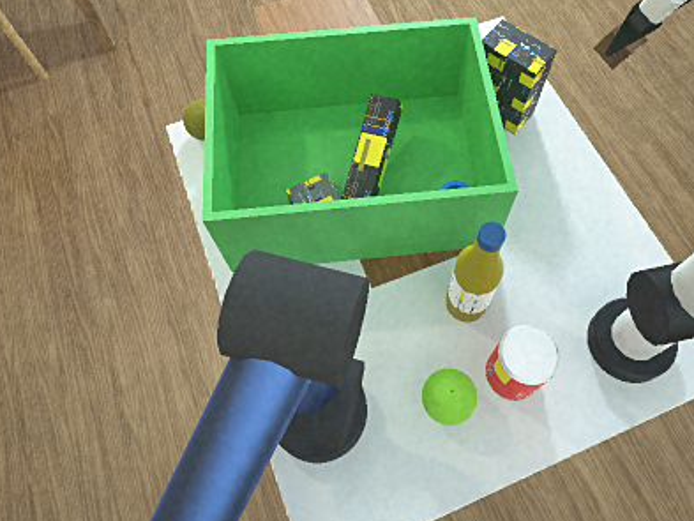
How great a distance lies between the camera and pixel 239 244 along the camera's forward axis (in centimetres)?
83.1

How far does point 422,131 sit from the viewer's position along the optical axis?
1.00 metres

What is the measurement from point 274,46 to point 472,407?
580mm

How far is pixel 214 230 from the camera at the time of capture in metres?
0.79

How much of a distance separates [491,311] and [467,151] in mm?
275

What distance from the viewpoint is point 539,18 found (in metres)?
2.03

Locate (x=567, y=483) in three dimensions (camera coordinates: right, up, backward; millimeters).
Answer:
(527, -528, -1458)

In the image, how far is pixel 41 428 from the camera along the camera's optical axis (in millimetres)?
1575

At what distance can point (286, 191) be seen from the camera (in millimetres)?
931

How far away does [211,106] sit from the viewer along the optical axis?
83.0cm

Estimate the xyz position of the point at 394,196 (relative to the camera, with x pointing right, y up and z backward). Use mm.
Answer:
(60, 81, -761)

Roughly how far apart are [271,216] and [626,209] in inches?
21.90

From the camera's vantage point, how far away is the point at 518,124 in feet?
3.15

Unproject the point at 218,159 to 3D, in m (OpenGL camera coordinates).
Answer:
(-0.176, 0.139, -0.829)

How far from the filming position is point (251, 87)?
96.5 centimetres

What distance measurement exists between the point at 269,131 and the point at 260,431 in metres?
0.60
